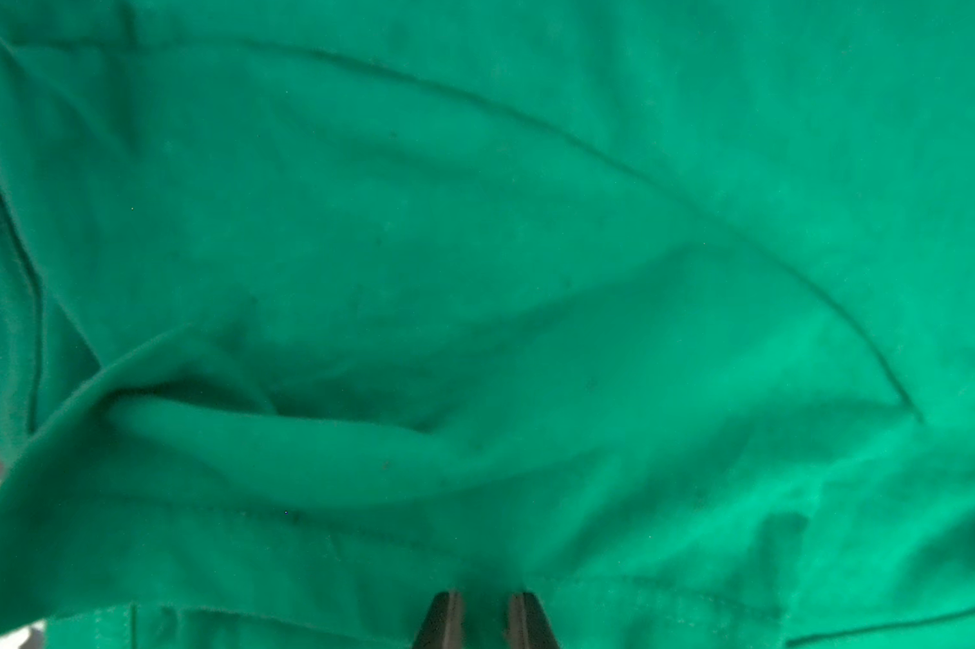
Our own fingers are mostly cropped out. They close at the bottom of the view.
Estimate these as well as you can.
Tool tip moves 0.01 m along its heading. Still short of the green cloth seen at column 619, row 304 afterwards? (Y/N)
Y
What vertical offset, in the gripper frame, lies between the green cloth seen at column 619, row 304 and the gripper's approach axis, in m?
Aligning the fingers with the green cloth seen at column 619, row 304, as seen in the wrist camera, takes a vertical move of 0.058 m up.
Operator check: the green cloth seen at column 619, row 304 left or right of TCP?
Aligning the TCP with the green cloth seen at column 619, row 304 requires a shift to the right.
